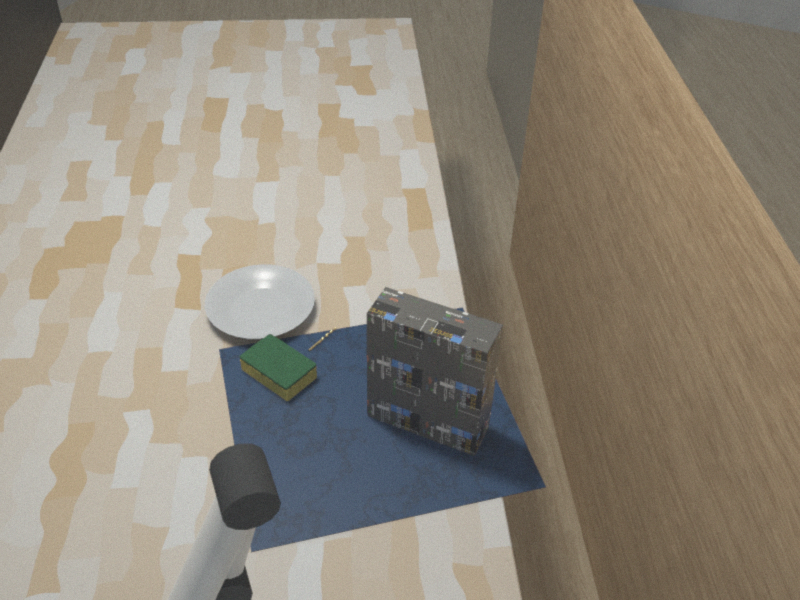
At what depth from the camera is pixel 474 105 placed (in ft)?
11.825

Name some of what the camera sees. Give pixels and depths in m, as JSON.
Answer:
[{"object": "plate", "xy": [259, 301], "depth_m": 1.481}, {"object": "sponge", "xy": [278, 366], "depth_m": 1.332}]

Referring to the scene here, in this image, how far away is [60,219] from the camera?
1.642 meters

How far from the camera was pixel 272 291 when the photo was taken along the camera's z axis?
1500 millimetres

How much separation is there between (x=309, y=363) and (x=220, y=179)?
0.575m

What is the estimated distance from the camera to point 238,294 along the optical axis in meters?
1.491

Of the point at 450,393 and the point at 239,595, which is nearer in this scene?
the point at 239,595

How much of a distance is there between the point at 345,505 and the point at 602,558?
3.224 feet

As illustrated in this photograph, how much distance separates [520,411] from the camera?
7.887ft

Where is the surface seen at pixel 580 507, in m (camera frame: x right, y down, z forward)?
(0.442, 0.508, 2.130)

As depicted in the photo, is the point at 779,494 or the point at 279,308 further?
the point at 279,308

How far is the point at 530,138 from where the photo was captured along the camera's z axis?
2.528 m

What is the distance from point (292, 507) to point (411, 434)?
20.7cm

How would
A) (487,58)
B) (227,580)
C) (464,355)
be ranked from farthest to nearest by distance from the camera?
1. (487,58)
2. (464,355)
3. (227,580)

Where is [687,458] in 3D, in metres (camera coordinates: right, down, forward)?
(0.479, 0.264, 1.451)

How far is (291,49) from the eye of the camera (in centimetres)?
215.9

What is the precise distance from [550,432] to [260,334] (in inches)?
46.29

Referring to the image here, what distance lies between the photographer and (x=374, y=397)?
4.160ft
